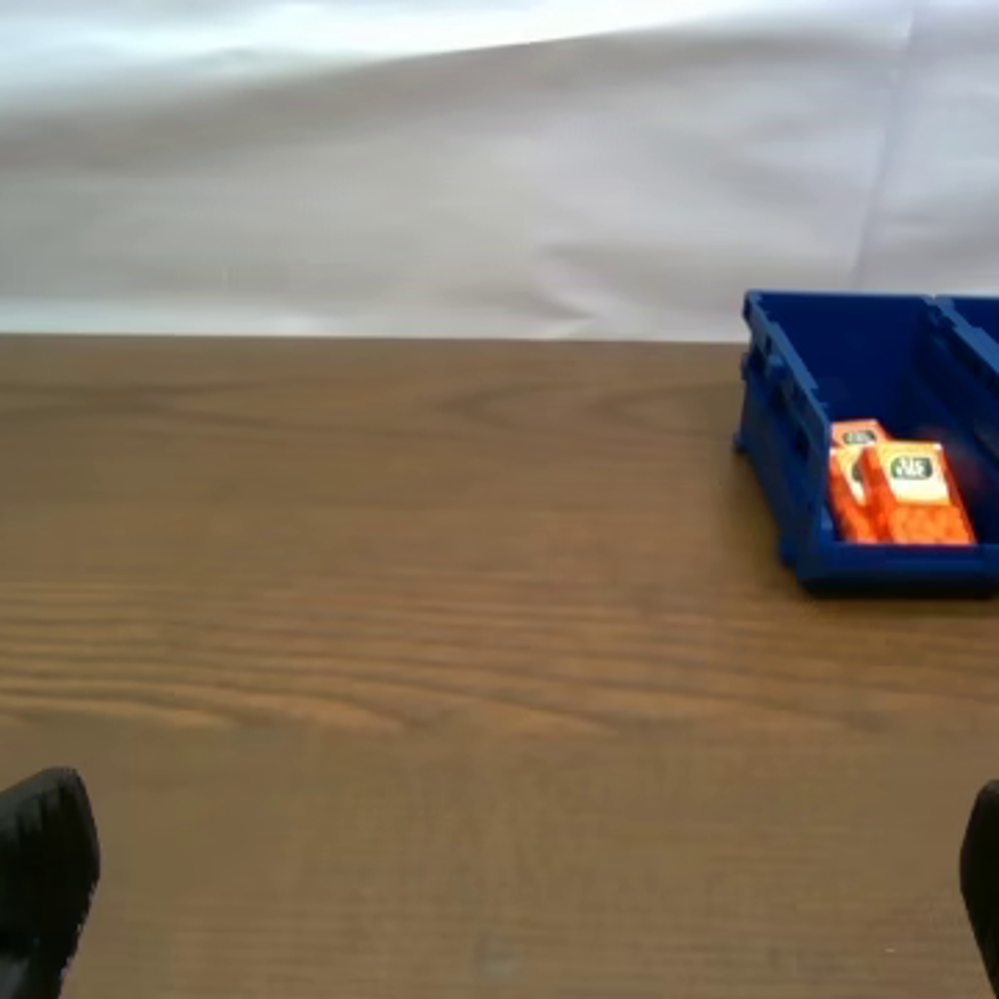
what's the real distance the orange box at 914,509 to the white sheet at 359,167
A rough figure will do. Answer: The direct distance between the orange box at 914,509 and the white sheet at 359,167 works out to 37 cm.
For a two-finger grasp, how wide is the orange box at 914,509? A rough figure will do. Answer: The real-world width of the orange box at 914,509 is close to 4 cm.
